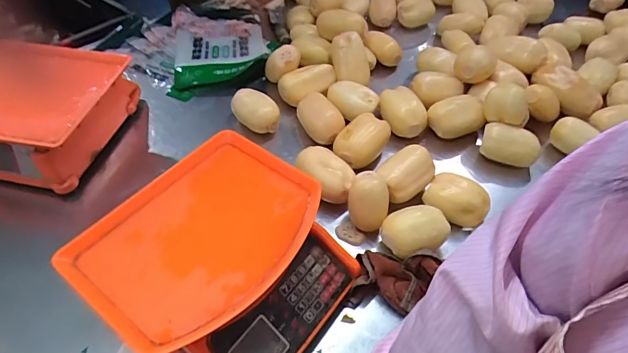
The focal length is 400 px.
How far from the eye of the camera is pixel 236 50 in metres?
0.91

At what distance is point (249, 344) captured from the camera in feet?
1.54

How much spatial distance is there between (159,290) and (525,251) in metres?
0.38

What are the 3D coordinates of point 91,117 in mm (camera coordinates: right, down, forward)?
(-361, -96, 654)

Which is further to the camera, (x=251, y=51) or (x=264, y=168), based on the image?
(x=251, y=51)

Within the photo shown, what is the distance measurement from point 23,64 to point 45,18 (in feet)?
2.12

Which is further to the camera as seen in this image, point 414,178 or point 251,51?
point 251,51

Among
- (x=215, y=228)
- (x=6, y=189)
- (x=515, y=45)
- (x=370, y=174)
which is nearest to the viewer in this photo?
(x=215, y=228)

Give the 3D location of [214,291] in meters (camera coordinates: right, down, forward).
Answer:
(-0.113, 0.131, 0.458)

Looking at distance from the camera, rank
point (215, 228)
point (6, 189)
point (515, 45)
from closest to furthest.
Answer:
point (215, 228), point (6, 189), point (515, 45)

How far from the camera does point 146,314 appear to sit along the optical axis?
0.43m

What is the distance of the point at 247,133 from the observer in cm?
78.0

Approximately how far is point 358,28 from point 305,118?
0.26 metres

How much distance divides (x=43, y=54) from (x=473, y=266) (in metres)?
0.77

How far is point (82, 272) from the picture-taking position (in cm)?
46.2

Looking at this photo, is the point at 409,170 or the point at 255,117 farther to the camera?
the point at 255,117

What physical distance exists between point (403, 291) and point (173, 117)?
21.29 inches

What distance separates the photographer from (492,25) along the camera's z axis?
36.28 inches

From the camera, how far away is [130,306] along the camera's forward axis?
439 millimetres

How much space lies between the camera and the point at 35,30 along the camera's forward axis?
0.94 m

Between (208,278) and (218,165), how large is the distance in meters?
0.17

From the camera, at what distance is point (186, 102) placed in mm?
815

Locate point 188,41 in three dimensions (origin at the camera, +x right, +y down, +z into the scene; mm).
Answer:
(-289, -311, 925)
